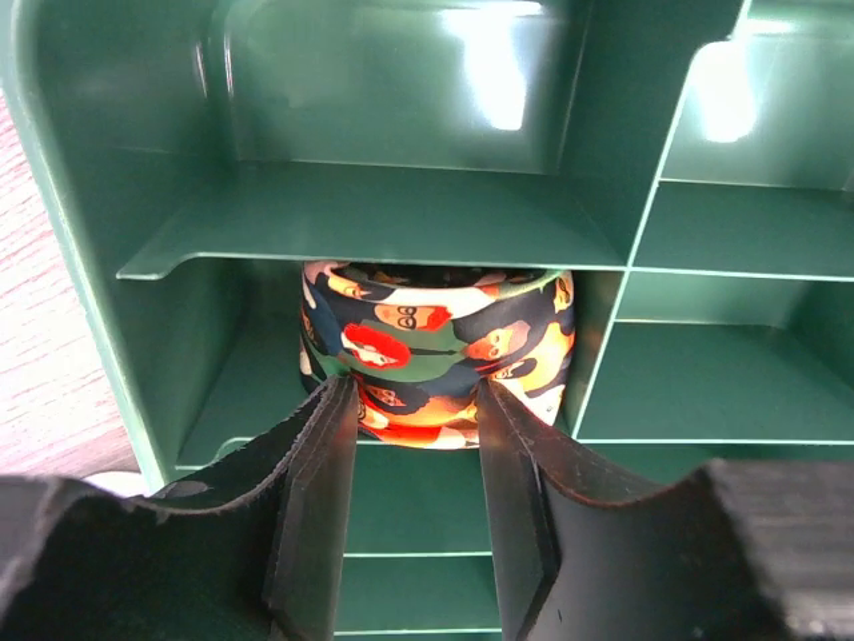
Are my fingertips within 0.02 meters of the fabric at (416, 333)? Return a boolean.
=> false
